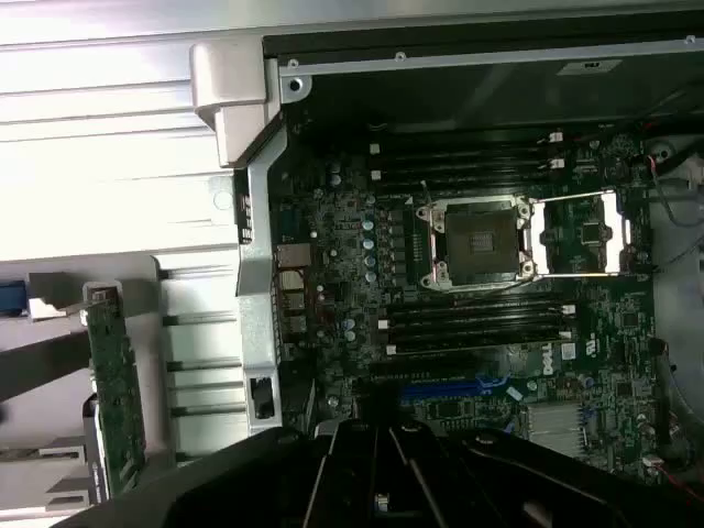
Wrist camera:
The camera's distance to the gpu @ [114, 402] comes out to 304 mm.
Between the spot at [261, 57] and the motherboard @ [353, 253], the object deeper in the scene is the motherboard @ [353, 253].
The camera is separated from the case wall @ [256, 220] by 216 mm.
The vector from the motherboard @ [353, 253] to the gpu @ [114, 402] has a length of 205 mm.
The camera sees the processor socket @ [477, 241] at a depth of 349 mm.
